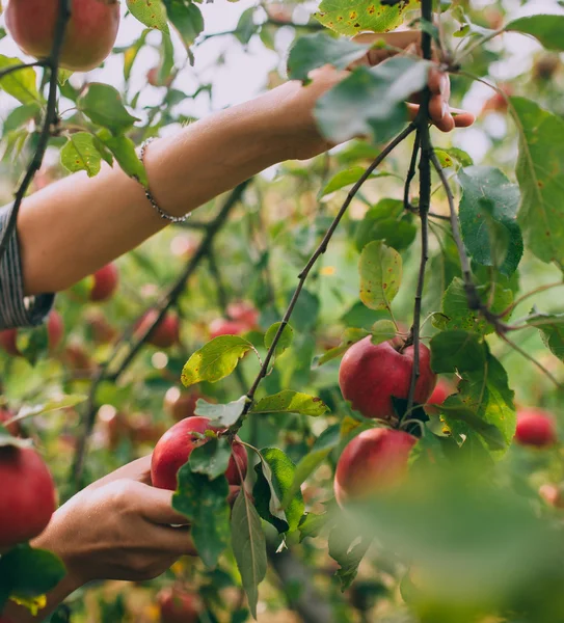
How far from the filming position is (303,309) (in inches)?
51.8

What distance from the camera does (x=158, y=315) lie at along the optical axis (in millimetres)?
1662

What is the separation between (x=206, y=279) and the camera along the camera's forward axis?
2.19m

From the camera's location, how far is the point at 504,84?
224 cm

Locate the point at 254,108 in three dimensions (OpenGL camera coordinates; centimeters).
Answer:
(-3, 25, -82)

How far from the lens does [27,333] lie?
1.43 metres

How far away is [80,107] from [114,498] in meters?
0.41

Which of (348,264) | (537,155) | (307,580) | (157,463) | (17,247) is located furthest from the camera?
(307,580)

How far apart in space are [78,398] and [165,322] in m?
1.18

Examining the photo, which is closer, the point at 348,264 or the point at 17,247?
the point at 17,247

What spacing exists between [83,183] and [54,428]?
1515 mm

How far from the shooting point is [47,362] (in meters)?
2.42

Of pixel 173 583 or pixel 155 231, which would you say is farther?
pixel 173 583

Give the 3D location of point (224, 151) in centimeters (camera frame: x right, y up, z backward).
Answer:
(-7, 21, -87)

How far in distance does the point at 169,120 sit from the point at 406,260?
579mm

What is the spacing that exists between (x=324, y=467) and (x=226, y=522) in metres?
2.20

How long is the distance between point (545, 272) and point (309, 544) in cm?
128

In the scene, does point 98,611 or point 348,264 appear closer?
point 348,264

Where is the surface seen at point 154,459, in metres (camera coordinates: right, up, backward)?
(-0.14, -0.16, -0.73)

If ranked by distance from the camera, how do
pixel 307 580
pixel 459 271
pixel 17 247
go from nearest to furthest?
pixel 459 271, pixel 17 247, pixel 307 580

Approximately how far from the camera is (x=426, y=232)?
69 centimetres

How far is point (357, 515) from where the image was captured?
0.31 metres

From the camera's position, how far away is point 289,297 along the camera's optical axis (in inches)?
59.5
